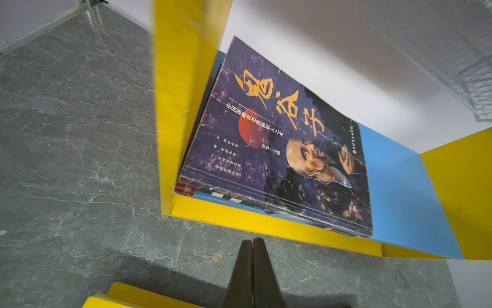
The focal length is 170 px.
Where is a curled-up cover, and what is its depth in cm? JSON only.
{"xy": [275, 154], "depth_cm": 17.6}
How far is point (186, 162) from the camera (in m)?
0.136
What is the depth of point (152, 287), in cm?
23.1
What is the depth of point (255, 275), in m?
0.068
